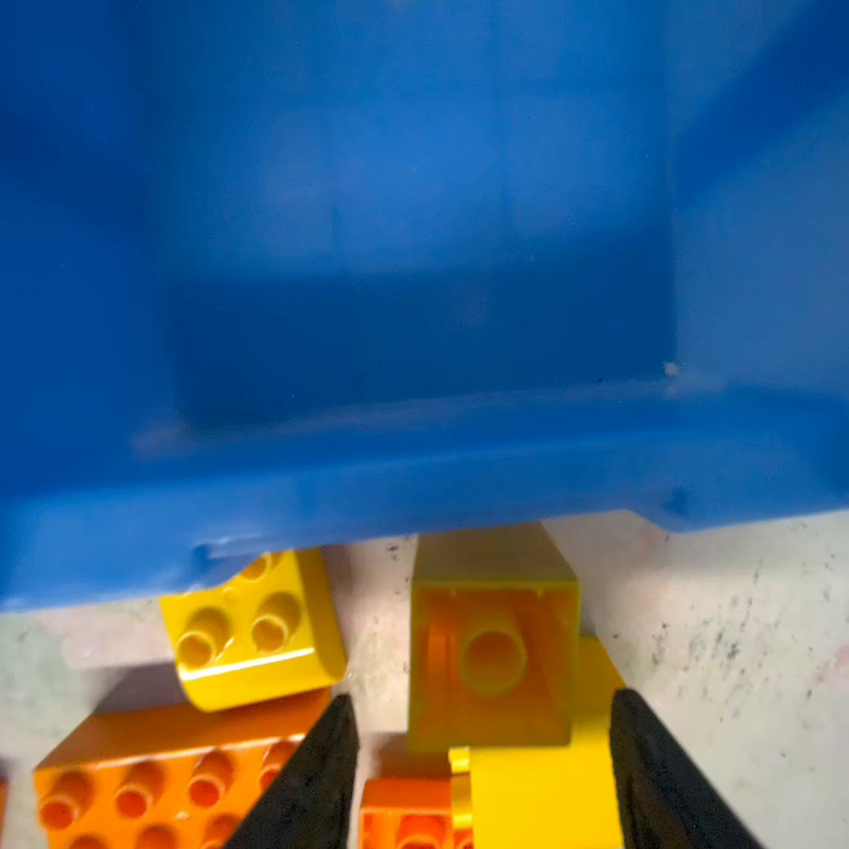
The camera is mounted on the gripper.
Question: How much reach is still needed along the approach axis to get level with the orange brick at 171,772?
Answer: approximately 0.7 cm

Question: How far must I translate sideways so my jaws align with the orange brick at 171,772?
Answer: left 7.4 cm

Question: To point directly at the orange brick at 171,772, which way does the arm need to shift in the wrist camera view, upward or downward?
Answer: down

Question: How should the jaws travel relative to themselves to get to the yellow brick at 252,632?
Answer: left 5.1 cm / up 0.2 cm / forward 1.6 cm

